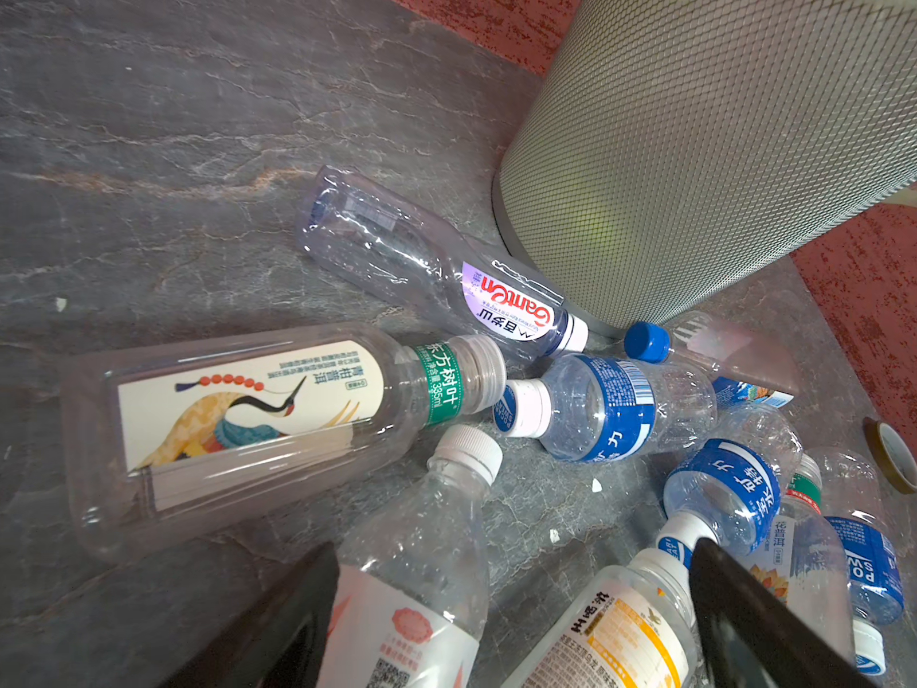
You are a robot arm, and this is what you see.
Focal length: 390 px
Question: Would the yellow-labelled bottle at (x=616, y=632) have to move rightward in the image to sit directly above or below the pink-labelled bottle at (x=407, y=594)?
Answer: no

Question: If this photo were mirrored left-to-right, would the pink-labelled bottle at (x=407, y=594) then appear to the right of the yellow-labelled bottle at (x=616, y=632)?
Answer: yes

